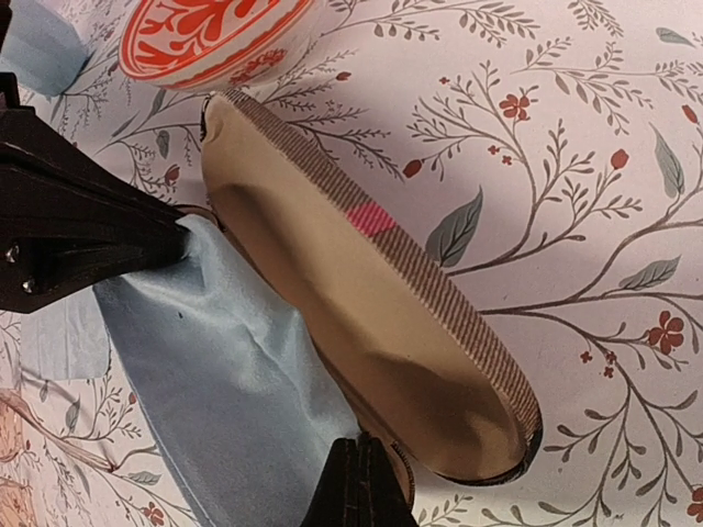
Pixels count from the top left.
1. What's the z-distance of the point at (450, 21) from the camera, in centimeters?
Roughly 15.2 centimeters from the viewpoint.
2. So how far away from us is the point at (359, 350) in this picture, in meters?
0.126 meters, roughly.
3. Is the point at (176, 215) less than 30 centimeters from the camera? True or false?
true
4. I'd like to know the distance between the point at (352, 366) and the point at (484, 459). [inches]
Approximately 2.2 inches.
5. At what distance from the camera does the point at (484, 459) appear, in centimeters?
That's 9.8 centimeters.
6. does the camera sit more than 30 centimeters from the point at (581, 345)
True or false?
false
